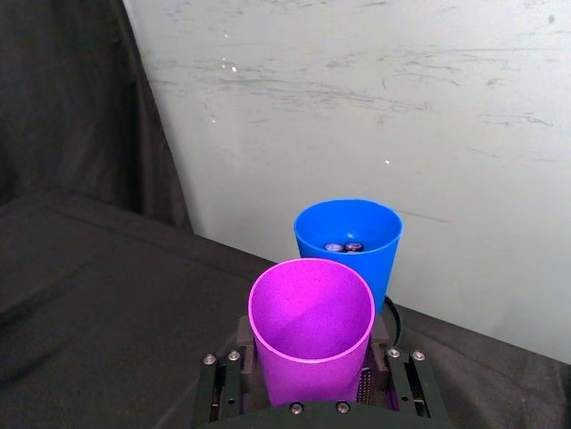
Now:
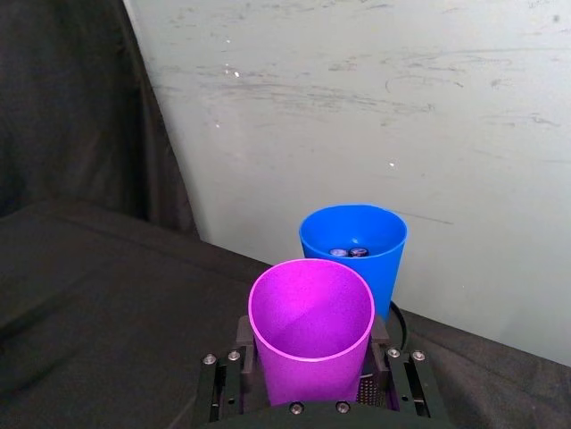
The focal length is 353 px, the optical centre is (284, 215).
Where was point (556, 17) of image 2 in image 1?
[551, 18]
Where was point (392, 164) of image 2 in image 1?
[387, 162]
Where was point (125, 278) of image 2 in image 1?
[119, 271]
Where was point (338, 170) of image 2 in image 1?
[334, 166]
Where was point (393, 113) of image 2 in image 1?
[390, 110]
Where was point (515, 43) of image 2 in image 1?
[511, 43]
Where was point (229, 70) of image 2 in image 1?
[226, 64]
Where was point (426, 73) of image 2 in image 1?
[423, 71]
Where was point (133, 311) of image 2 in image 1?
[127, 304]
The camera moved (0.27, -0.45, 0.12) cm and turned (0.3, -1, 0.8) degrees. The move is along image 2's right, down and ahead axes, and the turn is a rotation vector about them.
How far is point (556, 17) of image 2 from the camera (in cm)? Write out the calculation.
In image 1: (551, 18)
Lens distortion: small
Without the rotation = (551, 18) rotated by (-0.3, 1, -0.8) degrees = (557, 14)
Parallax in y = 14 - 17 = -3 px, too small to triangulate
Estimated depth ~ 38.2 cm
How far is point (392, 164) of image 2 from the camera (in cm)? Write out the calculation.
In image 1: (387, 162)
Lens distortion: small
Without the rotation = (387, 162) rotated by (-0.3, 1, -0.8) degrees = (393, 162)
Parallax in y = 162 - 164 = -2 px, too small to triangulate
Estimated depth ~ 58.3 cm
